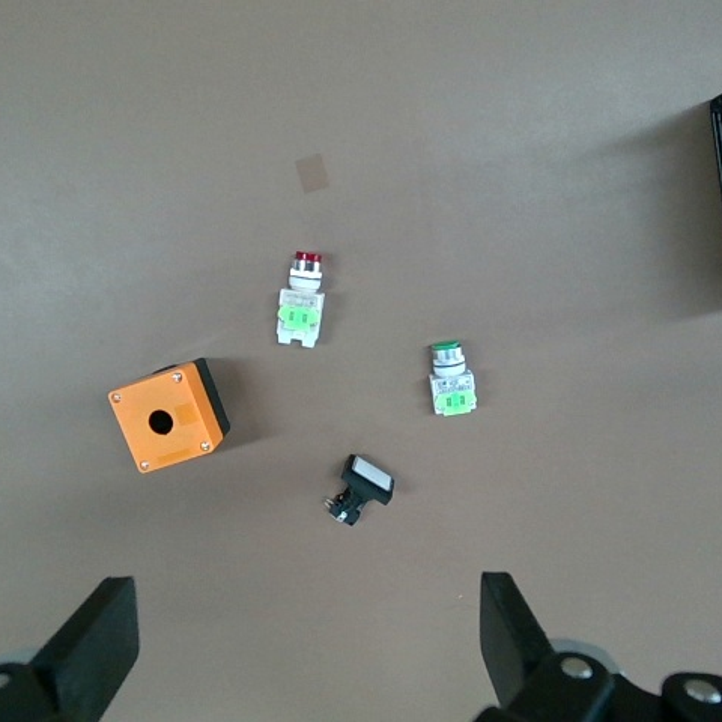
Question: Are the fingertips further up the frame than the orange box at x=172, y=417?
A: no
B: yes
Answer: A

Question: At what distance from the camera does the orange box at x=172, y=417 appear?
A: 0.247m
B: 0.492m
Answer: B

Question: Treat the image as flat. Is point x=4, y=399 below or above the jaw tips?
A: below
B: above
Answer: B

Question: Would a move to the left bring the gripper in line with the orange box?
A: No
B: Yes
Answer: B

